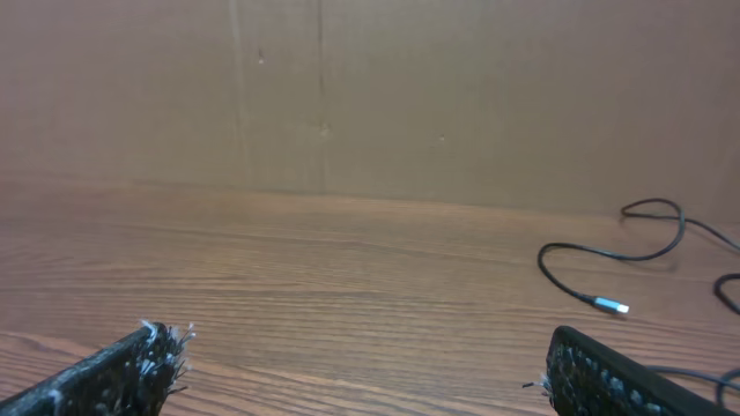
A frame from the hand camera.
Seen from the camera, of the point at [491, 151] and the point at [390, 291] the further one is the point at [491, 151].
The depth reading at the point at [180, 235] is 53.0 centimeters.
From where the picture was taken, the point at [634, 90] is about 51.9 centimeters away.
